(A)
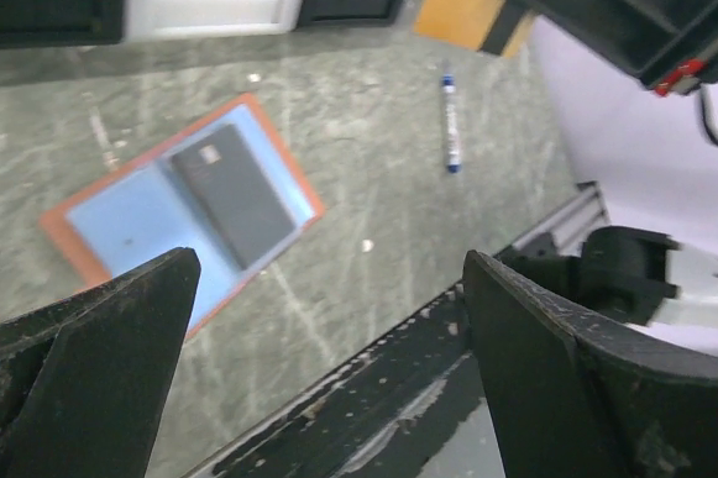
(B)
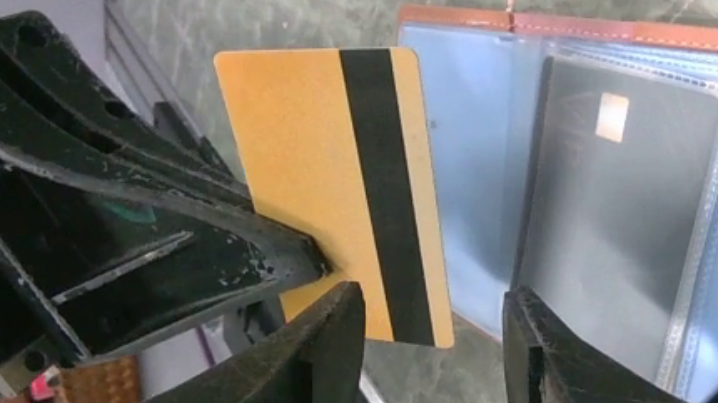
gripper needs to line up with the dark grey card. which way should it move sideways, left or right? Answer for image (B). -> right
